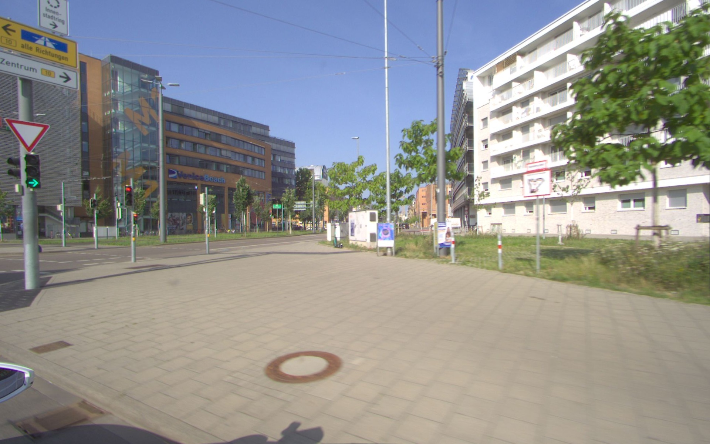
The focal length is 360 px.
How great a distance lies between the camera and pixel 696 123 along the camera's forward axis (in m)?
7.70

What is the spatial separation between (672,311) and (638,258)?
398 centimetres

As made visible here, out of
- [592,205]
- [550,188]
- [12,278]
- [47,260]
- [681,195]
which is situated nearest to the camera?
[550,188]

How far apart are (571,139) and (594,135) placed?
0.49m

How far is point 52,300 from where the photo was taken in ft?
23.7

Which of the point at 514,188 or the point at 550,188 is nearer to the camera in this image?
the point at 550,188

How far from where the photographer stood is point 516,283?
7.57m

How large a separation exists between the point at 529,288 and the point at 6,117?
1197 cm

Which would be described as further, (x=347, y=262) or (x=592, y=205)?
(x=592, y=205)

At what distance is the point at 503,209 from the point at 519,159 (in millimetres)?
6491

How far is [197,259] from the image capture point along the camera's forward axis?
592 inches

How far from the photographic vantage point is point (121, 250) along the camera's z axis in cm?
2139

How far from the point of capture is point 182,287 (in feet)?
26.3

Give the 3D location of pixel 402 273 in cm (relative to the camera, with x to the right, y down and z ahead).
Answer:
(120, 110, 923)

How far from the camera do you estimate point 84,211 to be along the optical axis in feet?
199

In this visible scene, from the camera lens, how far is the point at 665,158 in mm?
8821

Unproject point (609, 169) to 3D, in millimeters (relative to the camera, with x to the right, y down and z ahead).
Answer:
(5424, -1217, 7748)

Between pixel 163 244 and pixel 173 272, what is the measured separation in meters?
17.9

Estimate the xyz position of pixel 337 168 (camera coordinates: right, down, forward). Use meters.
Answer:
(-1.34, -4.23, 26.42)

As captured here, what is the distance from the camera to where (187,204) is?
7625 centimetres

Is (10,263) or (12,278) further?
(10,263)

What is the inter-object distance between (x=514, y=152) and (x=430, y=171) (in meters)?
33.8

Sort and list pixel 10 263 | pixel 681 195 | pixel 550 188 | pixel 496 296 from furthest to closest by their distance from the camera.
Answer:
1. pixel 681 195
2. pixel 10 263
3. pixel 550 188
4. pixel 496 296
